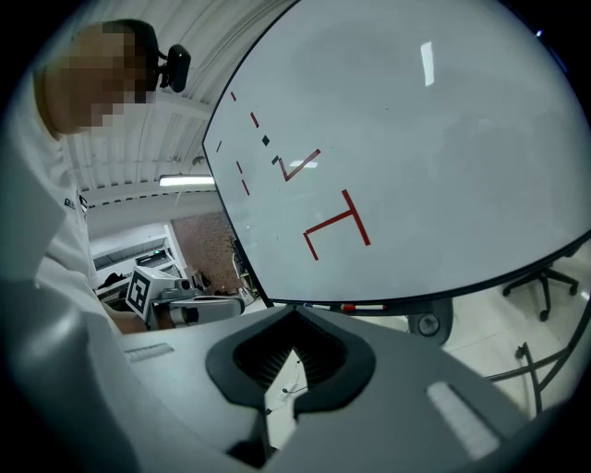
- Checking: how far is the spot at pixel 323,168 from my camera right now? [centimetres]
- 27.8 cm.
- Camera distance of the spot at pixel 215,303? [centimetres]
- 16.0 cm.
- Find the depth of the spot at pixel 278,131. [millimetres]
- 312 mm.
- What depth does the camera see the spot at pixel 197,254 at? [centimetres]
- 488.0 cm.
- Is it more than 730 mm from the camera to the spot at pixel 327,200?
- No.
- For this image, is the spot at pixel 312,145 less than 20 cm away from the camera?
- No.
